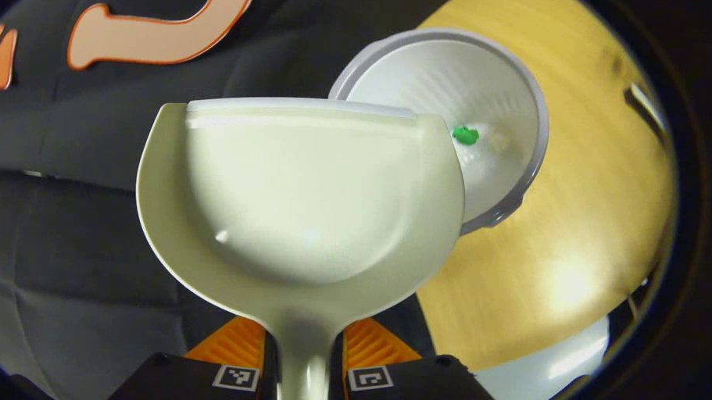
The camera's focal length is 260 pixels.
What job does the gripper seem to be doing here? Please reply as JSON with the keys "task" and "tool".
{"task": "emptying a dustpan into a bin", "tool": "dustpan"}
What depth would a depth sensor at the camera report for the dustpan at x=298, y=202?
Around 13.6 cm.
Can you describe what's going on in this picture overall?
A gripper with orange fingers holds a pale dustpan by its handle, seen from above. Beyond it is a round whitish container with a grey rim and a small green item inside. The background is split between dark fabric and a shiny yellowish wood-like surface.
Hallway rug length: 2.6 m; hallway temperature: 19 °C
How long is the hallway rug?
The hallway rug is 2.6 m long.
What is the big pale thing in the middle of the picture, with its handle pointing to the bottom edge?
It is a dustpan.
How far into the scene is the spot at pixel x=207, y=216, counting from the camera?
Around 12.4 cm.
